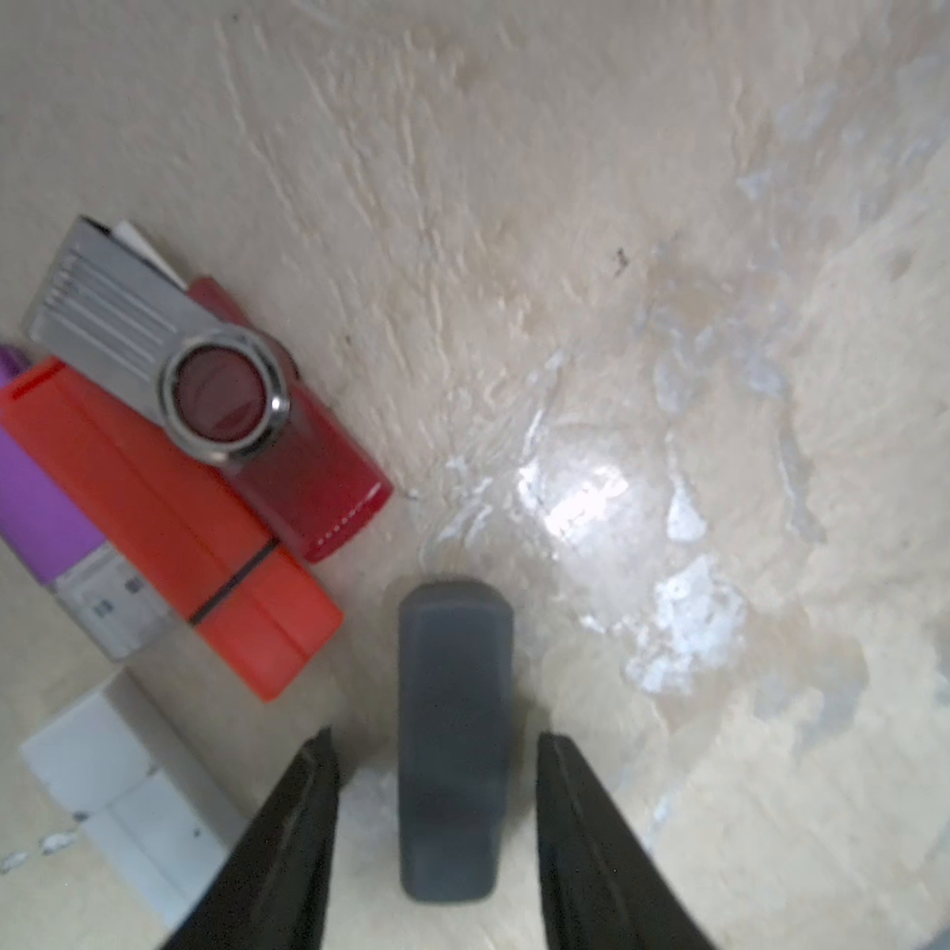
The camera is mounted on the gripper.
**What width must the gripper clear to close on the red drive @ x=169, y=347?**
roughly 18 mm

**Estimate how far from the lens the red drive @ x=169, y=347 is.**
Around 73 mm.

